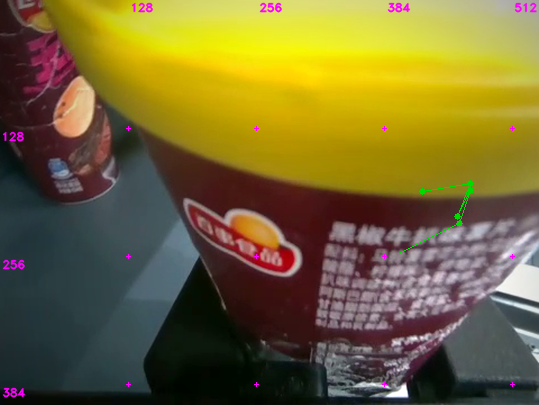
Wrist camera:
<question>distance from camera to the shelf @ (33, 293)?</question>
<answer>roughly 0.261 meters</answer>
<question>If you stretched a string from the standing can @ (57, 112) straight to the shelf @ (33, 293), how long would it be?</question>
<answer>roughly 0.124 meters</answer>
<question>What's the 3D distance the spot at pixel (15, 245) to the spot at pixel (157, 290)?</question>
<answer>roughly 0.112 meters</answer>
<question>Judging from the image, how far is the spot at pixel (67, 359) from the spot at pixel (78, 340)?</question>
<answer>roughly 0.013 meters</answer>
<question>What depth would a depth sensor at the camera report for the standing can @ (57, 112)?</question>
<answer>roughly 0.245 meters</answer>
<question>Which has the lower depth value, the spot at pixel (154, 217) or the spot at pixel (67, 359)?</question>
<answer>the spot at pixel (67, 359)</answer>
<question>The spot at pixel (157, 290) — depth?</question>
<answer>roughly 0.273 meters</answer>
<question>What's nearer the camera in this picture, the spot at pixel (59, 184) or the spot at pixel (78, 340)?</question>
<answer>the spot at pixel (78, 340)</answer>
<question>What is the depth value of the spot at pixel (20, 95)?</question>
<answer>roughly 0.226 meters</answer>
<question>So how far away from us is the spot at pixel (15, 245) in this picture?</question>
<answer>roughly 0.283 meters</answer>
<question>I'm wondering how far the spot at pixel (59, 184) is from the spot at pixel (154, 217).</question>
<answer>roughly 0.073 meters</answer>
